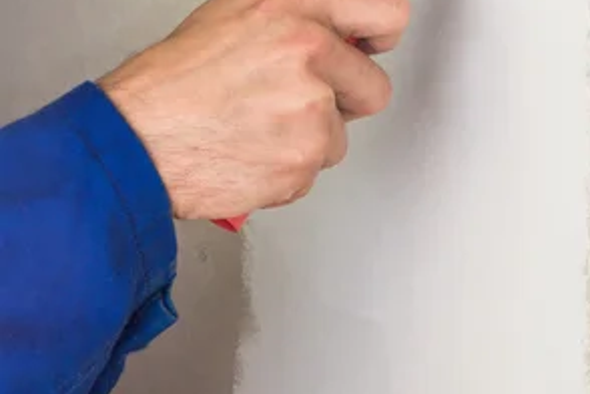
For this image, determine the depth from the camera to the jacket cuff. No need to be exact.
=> Looking through the camera, the jacket cuff is about 77 cm away.
